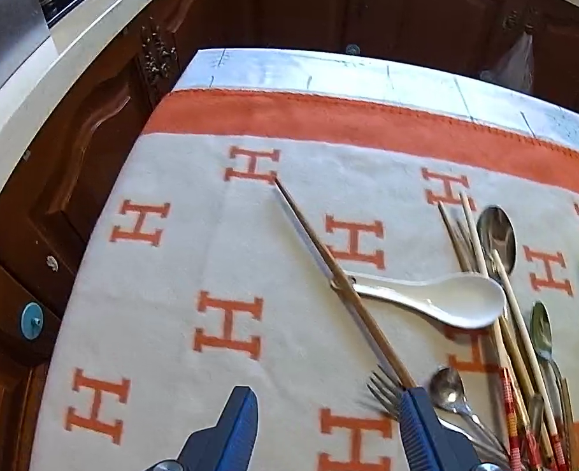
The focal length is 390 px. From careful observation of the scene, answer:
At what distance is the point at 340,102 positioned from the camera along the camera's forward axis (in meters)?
0.40

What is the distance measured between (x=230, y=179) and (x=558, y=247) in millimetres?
299

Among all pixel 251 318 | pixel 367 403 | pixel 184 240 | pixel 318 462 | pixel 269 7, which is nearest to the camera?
pixel 318 462

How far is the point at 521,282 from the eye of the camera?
0.28 m

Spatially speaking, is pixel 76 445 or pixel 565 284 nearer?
pixel 76 445

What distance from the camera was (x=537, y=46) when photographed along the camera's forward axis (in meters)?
0.78

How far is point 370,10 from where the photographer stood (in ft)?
2.67

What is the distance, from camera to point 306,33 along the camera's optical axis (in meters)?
0.89

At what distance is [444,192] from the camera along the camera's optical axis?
32.6cm

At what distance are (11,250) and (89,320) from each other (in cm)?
12.9

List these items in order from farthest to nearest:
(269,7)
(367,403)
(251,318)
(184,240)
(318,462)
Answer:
(269,7), (184,240), (251,318), (367,403), (318,462)

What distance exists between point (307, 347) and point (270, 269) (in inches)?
2.51

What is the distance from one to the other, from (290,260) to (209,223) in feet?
0.24

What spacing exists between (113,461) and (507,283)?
0.31 metres

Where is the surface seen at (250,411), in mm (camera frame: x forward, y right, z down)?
(108, -12, 51)

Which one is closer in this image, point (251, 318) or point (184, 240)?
point (251, 318)

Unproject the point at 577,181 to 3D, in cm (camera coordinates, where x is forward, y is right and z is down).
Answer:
(34.8, 31.4, -7.4)

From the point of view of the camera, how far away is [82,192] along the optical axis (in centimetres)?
42.3

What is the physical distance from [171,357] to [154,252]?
8.6 centimetres

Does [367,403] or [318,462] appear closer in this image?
[318,462]

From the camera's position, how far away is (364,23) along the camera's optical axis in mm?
847

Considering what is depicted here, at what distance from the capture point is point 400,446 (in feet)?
0.68

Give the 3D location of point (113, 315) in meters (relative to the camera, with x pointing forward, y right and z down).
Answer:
(0.260, -0.129, 0.053)
